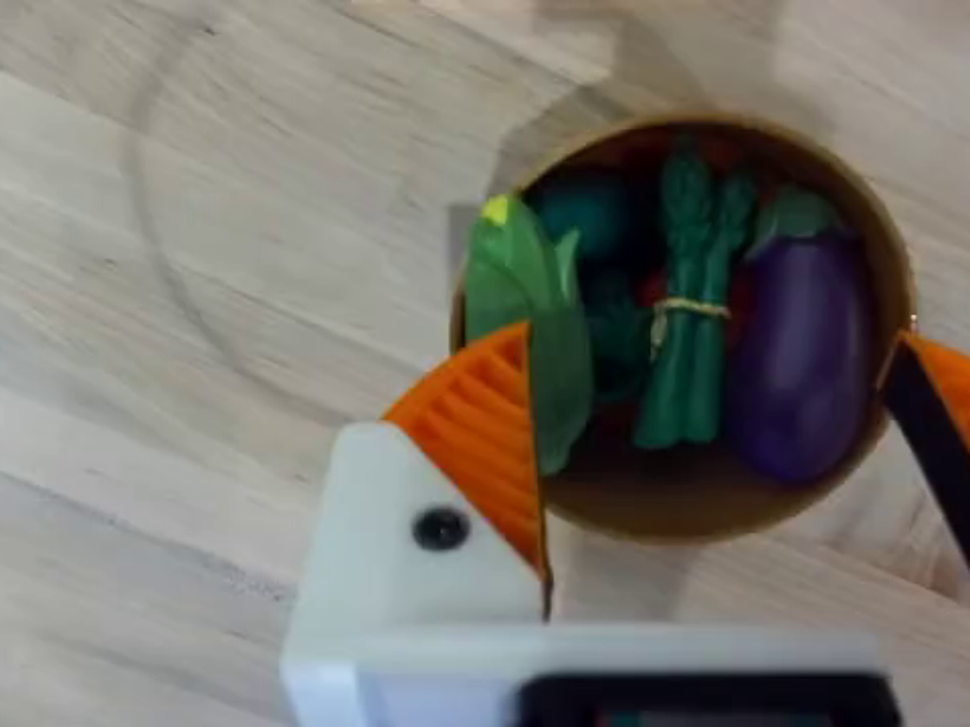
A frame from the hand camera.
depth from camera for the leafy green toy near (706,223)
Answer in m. Maybe 0.245 meters.
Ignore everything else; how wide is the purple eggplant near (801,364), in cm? About 4.2 centimeters across.
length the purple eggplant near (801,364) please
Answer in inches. Estimated 3.2 inches.
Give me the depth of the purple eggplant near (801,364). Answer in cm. Approximately 23.2 centimeters.
